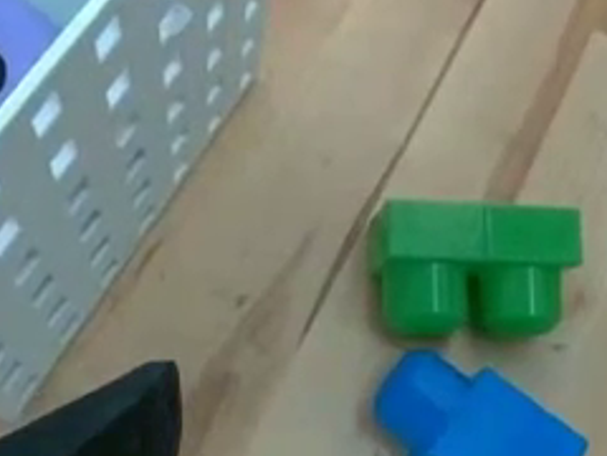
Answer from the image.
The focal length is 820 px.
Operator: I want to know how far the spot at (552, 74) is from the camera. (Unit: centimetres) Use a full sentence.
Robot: Relative to the camera, the spot at (552, 74) sits at a depth of 31.0 cm.
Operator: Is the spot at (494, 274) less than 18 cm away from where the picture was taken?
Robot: No.
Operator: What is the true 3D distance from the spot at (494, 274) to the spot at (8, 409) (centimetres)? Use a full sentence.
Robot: A string stretched from the spot at (494, 274) to the spot at (8, 409) would measure 14.7 cm.
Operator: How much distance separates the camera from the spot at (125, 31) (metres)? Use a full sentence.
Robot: The distance from the camera to the spot at (125, 31) is 0.173 m.
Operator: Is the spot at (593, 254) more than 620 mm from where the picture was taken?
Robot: No.
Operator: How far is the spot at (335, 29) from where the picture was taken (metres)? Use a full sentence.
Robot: The camera is separated from the spot at (335, 29) by 0.306 m.
